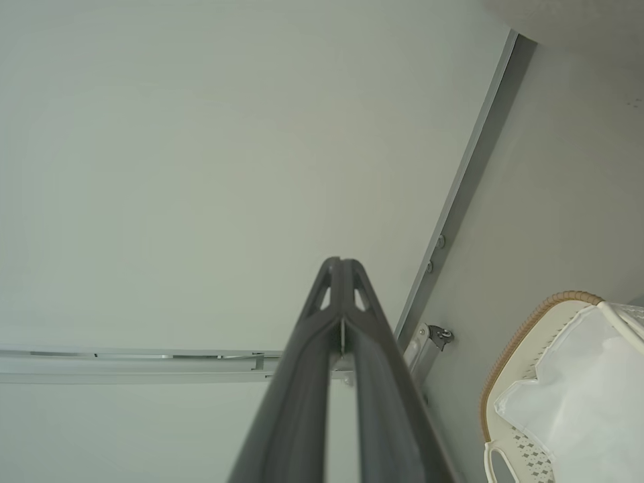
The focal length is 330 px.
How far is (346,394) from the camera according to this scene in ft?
2.890

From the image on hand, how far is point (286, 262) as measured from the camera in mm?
830

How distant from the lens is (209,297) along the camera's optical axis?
0.863m

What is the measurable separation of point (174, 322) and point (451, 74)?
88.6cm

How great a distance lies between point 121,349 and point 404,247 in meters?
0.828

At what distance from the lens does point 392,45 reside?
59.1 centimetres

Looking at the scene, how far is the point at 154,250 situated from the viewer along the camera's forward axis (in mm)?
769

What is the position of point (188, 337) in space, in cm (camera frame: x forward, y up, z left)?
(93.1, -27.1, 37.5)

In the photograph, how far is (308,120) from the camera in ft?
2.140

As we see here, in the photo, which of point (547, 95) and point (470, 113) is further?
point (470, 113)

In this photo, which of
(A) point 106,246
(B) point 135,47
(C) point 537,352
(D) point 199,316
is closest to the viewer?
(C) point 537,352

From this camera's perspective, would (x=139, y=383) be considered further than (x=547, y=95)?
Yes

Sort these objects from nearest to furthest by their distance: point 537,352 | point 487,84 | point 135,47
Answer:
point 537,352
point 135,47
point 487,84

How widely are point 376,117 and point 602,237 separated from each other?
43.6 centimetres

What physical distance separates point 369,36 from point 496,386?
2.034 ft

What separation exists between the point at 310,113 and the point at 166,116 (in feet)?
0.896

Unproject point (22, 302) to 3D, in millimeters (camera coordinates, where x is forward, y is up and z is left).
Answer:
(799, -149, 733)

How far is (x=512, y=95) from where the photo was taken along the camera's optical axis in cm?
67.7

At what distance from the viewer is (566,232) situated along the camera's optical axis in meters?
0.536

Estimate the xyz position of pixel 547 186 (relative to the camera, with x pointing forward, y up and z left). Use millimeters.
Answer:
(581, 99, -409)

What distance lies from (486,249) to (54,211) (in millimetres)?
937

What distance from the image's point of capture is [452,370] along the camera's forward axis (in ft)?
2.709
